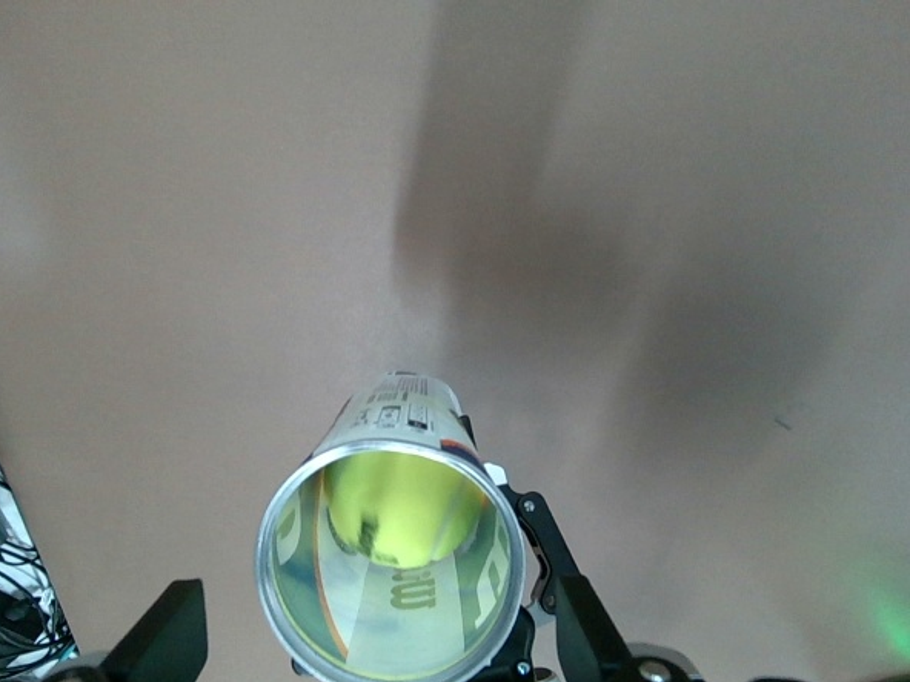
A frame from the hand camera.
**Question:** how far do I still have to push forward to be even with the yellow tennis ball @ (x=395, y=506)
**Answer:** The yellow tennis ball @ (x=395, y=506): 0.089 metres.

